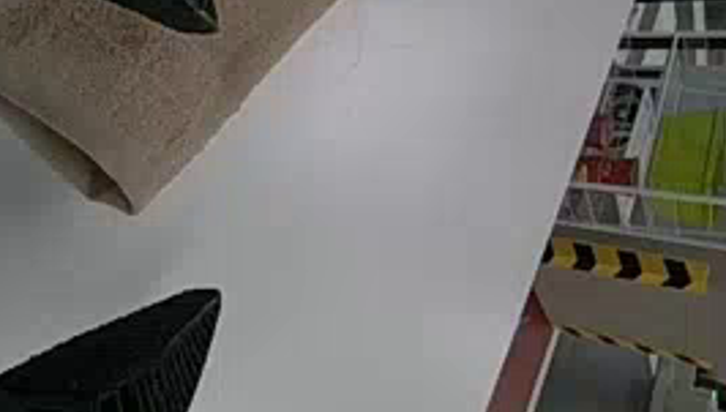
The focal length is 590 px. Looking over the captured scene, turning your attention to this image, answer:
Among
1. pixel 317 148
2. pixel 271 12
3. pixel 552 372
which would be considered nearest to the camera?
pixel 271 12

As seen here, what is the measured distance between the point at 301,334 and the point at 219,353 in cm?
6.1

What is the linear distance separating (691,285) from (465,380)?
2.04 meters

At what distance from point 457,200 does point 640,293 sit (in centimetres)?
225.3

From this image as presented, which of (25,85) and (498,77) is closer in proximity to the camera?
(25,85)

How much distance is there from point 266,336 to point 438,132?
0.21 m

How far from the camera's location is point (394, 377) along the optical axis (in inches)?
18.39

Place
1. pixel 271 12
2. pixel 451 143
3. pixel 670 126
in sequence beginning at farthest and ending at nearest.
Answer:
1. pixel 670 126
2. pixel 451 143
3. pixel 271 12

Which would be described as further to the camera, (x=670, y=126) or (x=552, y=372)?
(x=552, y=372)

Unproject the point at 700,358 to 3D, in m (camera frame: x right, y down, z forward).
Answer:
(1.572, 0.720, 2.635)

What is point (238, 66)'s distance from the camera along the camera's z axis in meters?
0.28

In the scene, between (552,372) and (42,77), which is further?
(552,372)

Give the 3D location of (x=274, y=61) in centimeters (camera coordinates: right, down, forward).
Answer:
(-4.4, -7.4, 30.4)

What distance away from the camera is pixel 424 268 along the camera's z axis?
0.48 metres

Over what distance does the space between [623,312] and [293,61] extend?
2666mm

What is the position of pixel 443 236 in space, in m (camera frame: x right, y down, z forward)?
(0.069, 0.025, 0.502)

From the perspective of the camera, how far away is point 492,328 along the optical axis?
0.58 meters

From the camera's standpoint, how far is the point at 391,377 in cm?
46.5

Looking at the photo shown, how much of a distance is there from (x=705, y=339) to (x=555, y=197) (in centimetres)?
229.4

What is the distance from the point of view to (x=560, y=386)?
3.47m

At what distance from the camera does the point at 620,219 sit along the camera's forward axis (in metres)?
2.28

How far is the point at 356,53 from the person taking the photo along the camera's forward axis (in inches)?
15.34

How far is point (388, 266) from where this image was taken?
44.9 cm
